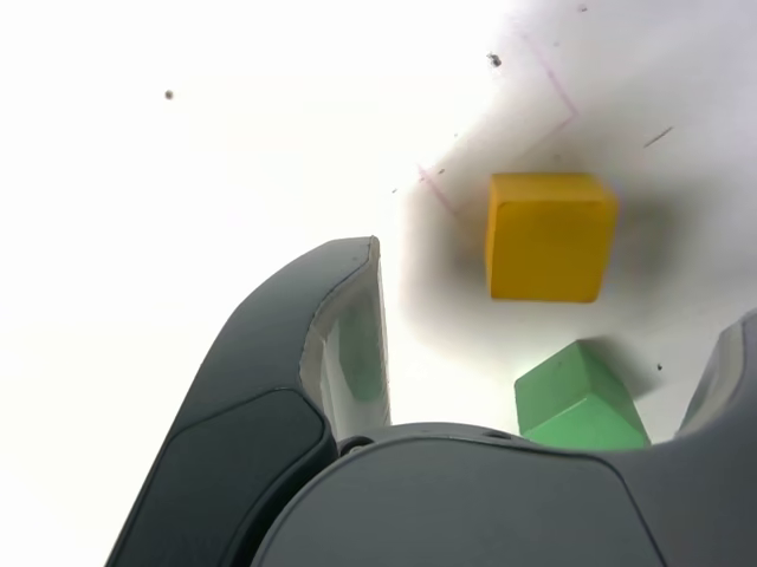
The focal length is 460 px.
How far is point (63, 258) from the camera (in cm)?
25.8
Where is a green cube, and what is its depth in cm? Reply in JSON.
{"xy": [581, 396], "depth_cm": 19.7}
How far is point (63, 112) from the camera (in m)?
0.22
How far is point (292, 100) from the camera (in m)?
0.20
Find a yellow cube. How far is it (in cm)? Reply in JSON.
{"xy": [551, 234], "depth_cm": 16.2}
